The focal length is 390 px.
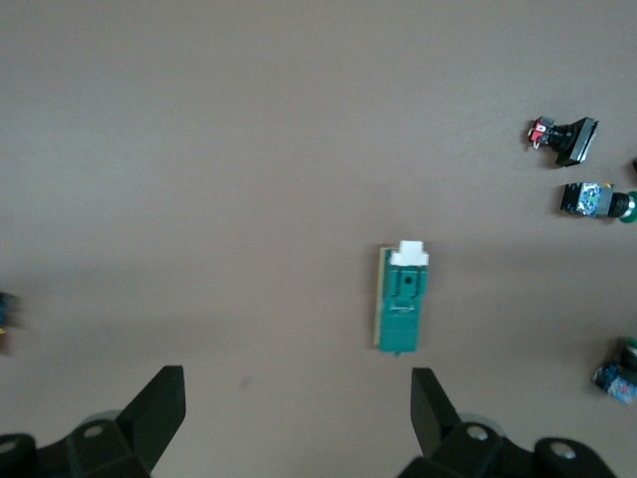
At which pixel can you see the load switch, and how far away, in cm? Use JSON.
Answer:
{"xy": [404, 311], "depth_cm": 43.3}

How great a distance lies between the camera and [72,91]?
418 mm

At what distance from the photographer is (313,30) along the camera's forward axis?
0.425m

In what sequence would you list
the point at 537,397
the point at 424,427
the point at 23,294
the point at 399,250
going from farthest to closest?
the point at 537,397 → the point at 23,294 → the point at 399,250 → the point at 424,427

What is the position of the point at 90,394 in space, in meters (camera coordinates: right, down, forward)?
(-0.277, 0.181, 0.458)

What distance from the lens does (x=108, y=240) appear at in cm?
43.8

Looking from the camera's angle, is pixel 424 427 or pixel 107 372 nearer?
pixel 424 427

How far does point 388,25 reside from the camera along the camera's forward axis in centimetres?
42.9

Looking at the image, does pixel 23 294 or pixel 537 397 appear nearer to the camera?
pixel 23 294

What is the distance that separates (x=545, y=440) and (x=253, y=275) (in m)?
0.378

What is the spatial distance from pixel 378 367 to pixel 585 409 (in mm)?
283

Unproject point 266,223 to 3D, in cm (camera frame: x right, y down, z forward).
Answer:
(-6.4, -2.3, 44.7)

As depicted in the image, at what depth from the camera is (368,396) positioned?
47.9 cm

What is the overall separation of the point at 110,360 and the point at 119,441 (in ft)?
1.355

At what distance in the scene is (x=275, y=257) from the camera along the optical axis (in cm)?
45.2

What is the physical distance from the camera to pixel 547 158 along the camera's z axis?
0.457 m

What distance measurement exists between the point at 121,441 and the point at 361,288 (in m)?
0.374

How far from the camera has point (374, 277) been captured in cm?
46.1
